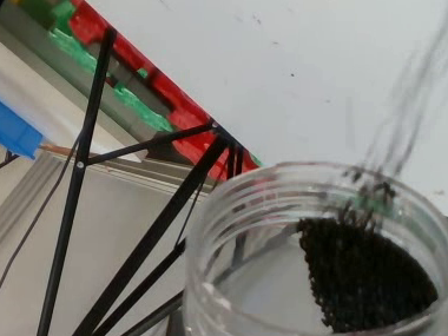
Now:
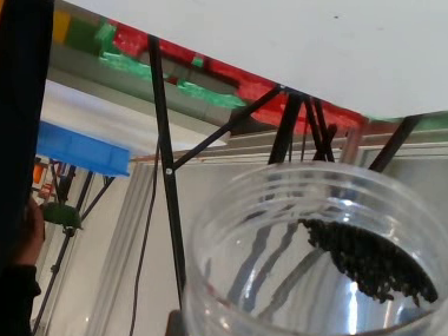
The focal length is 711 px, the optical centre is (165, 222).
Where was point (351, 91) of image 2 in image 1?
[278, 152]
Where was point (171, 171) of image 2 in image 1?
[82, 166]
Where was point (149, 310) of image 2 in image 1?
[5, 297]
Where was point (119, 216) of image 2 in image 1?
[9, 196]
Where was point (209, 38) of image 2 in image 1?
[166, 51]
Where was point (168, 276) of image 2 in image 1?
[36, 270]
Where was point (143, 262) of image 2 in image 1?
[16, 248]
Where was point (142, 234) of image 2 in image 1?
[25, 220]
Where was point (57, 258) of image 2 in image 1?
out of view
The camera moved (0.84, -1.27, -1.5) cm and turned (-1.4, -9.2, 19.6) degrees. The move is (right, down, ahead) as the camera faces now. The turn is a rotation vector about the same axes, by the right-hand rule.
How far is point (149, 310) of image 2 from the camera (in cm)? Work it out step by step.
In image 1: (5, 297)
Lens distortion: small
With the camera's turn undone = (5, 297) rotated by (1.4, 9.2, -19.6) degrees = (150, 308)
Disparity in y = 308 - 310 = -2 px, too small to triangulate
Estimated depth ~ 232.6 cm
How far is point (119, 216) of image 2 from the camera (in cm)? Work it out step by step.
In image 1: (9, 196)
Lens distortion: small
With the camera's turn undone = (9, 196) rotated by (1.4, 9.2, -19.6) degrees = (121, 213)
Disparity in y = 213 - 216 = -3 px, too small to triangulate
Estimated depth ~ 296.1 cm
